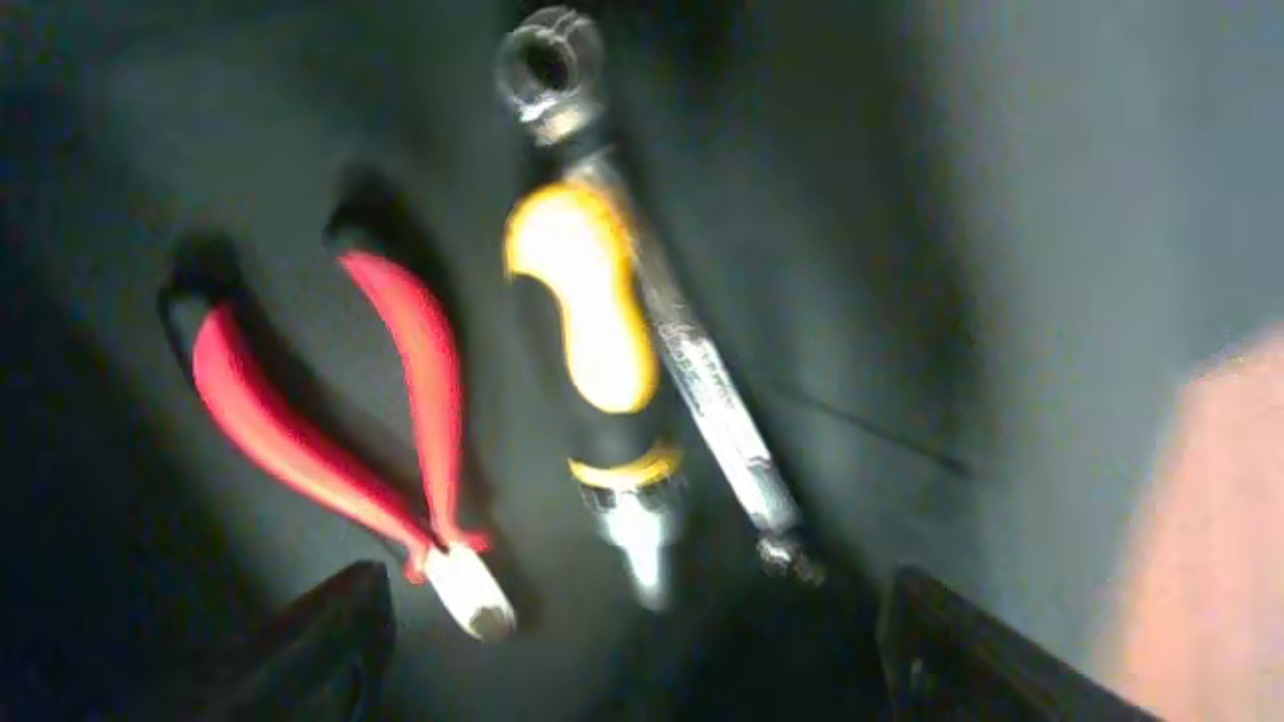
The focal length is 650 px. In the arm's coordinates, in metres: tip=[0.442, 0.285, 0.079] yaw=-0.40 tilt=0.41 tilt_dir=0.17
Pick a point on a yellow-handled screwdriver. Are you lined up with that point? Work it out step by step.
Yellow-handled screwdriver: pixel (592, 343)
Spot straight below the gripper: (529, 431)
Offset right in the image ≈ 0.009 m
Offset up in the image ≈ 0.028 m
Image right, in the arm's axes = (cos(yaw), sin(yaw)) = (cos(-0.40), sin(-0.40)) = (0.921, -0.389)
Image up, in the arm's axes = (-sin(yaw), cos(yaw)) = (0.389, 0.921)
Move = offset right * image right + offset up * image up = 0.009 * (0.921, -0.389) + 0.028 * (0.389, 0.921) = (0.019, 0.022) m
Goal = tip + move = (0.442, 0.285) + (0.019, 0.022) = (0.461, 0.307) m
Distance to move = sqrt(0.019^2 + 0.022^2) = 0.029 m
Lined up (within 0.02 m)? 0.029 >= 0.02, so no
